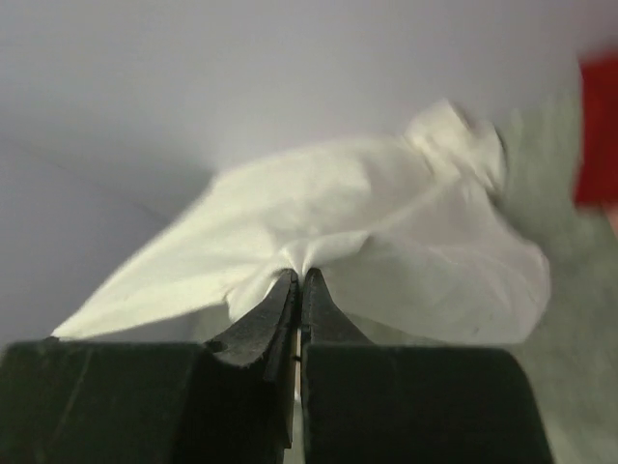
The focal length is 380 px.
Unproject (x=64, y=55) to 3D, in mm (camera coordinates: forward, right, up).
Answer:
(583, -392, 271)

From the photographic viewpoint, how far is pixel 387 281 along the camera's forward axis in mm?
191

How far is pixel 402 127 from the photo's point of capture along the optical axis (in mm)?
595

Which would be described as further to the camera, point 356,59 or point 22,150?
point 22,150

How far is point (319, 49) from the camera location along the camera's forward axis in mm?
506

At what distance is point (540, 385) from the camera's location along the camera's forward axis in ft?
1.250

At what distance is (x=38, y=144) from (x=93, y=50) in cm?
35.4

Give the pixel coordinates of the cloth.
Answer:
[386,222]

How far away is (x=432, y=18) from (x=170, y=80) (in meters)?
0.394

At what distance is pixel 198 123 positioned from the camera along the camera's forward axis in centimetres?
66.4

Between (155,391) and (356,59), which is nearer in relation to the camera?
(155,391)

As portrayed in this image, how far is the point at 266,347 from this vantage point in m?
0.075

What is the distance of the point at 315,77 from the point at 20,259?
2.264 feet

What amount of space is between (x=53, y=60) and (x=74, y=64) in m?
0.035

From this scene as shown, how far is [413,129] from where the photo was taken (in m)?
0.593

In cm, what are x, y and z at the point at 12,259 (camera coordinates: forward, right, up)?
(74.6, -60.6, -5.9)

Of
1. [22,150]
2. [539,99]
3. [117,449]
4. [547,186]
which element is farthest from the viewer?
[22,150]

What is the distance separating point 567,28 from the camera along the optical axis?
0.433 meters
